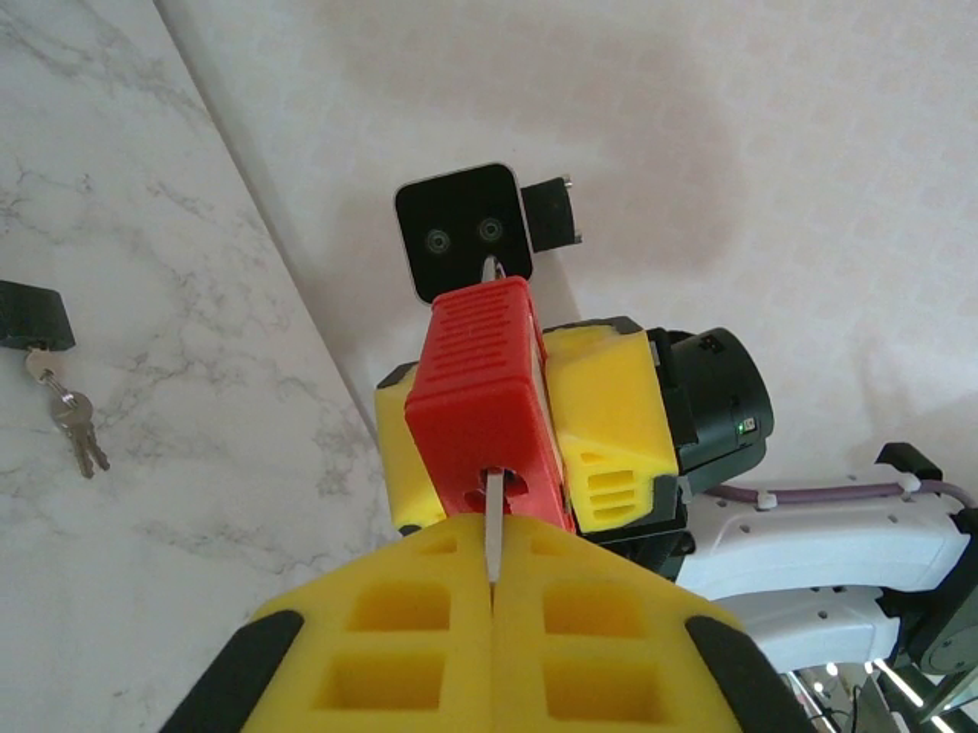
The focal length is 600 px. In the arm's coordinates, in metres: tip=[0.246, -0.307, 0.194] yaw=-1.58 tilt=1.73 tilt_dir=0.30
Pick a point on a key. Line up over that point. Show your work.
Key: pixel (492, 532)
Going straight down, the gripper lands: left of the image
Error right in the image ≈ -0.008 m, after correcting for the viewing angle (in raw pixels, the point is right of the landing spot)
Error up in the image ≈ -0.012 m
Image right, in the arm's axes = (cos(yaw), sin(yaw)) = (cos(-1.58), sin(-1.58)) = (-0.009, -1.000)
Image up, in the arm's axes = (-sin(yaw), cos(yaw)) = (1.000, -0.009)
Move = error right · image right + error up · image up = -0.008 · (-0.009, -1.000) + (-0.012) · (1.000, -0.009) = (-0.012, 0.008) m
Target = tip + move = (0.246, -0.307) + (-0.012, 0.008) = (0.234, -0.299) m
Length of the move = √((-0.012)² + 0.008²) = 0.014 m
Already lined up (within 0.02 m)? 0.014 < 0.02, so yes
